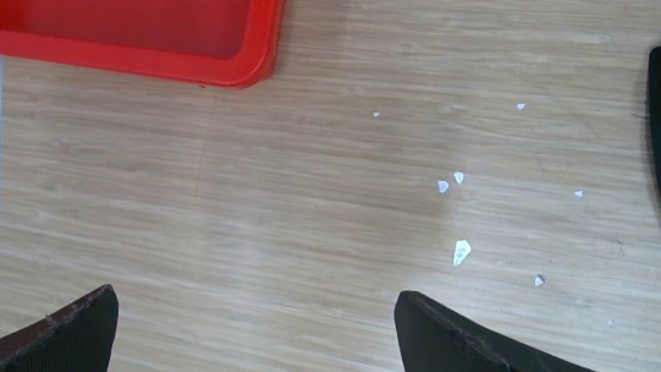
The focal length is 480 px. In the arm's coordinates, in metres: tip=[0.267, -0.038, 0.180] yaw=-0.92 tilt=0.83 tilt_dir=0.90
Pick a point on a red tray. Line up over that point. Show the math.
Red tray: at (174, 12)
Spot straight below the gripper: (330, 250)
Gap right in the picture ~ -0.104 m
Gap up in the picture ~ 0.157 m
Picture right, in the arm's axes = (cos(yaw), sin(yaw)) = (cos(-0.92), sin(-0.92)) = (0.606, -0.796)
Picture up, in the arm's axes = (-sin(yaw), cos(yaw)) = (0.796, 0.606)
Move = gap right * picture right + gap up * picture up = -0.104 * (0.606, -0.796) + 0.157 * (0.796, 0.606) = (0.062, 0.178) m
New position = tip + move = (0.267, -0.038) + (0.062, 0.178) = (0.329, 0.140) m
Length of the move = sqrt(0.062**2 + 0.178**2) = 0.188 m
Lined up before the move (within 0.02 m)? 0.188 >= 0.02, so no
